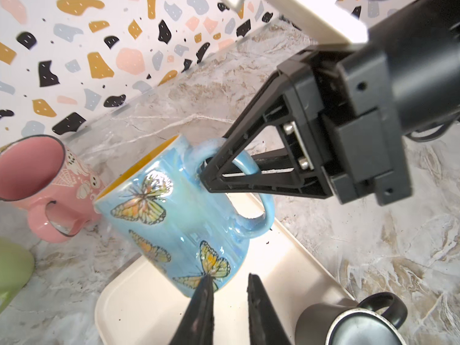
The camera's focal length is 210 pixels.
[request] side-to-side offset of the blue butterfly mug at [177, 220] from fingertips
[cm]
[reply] left: 3.7 cm
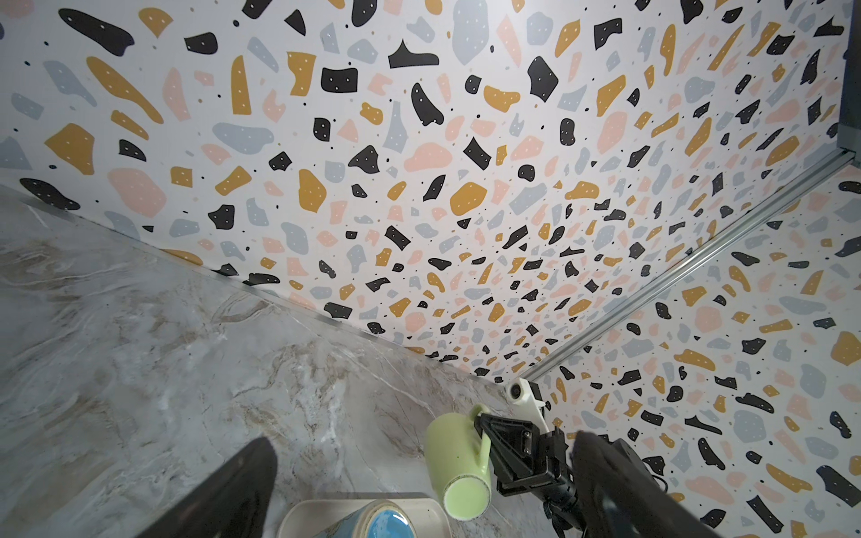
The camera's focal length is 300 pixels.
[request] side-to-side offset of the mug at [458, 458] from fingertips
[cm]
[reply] right: 4.3 cm
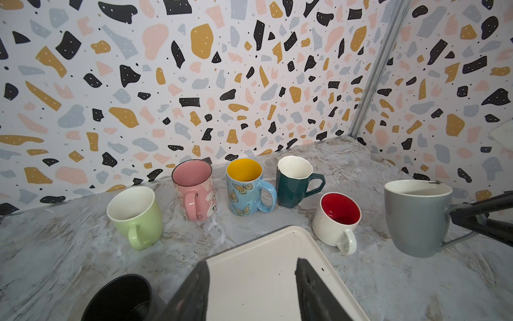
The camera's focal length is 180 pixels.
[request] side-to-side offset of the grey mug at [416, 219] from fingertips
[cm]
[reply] right: 24.4 cm
